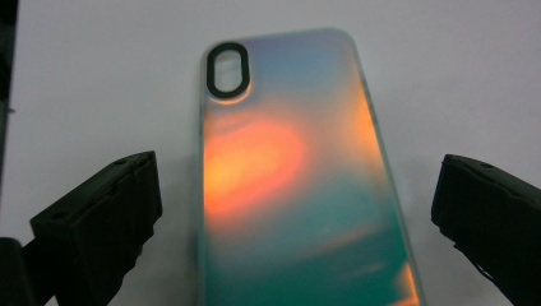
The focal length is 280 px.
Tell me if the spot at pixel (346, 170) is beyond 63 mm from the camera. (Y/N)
Y.
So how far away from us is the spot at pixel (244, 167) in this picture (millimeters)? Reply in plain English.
In this image, the depth of the spot at pixel (244, 167) is roughly 100 mm.
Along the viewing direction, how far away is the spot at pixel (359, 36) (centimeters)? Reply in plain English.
The spot at pixel (359, 36) has a depth from the camera of 14.3 cm.
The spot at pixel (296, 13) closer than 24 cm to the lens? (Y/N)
Y.
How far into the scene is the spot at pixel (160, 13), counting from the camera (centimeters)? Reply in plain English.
The spot at pixel (160, 13) appears at a camera distance of 15.6 cm.
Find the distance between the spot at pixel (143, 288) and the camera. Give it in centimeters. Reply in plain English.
The spot at pixel (143, 288) is at a depth of 10.6 cm.
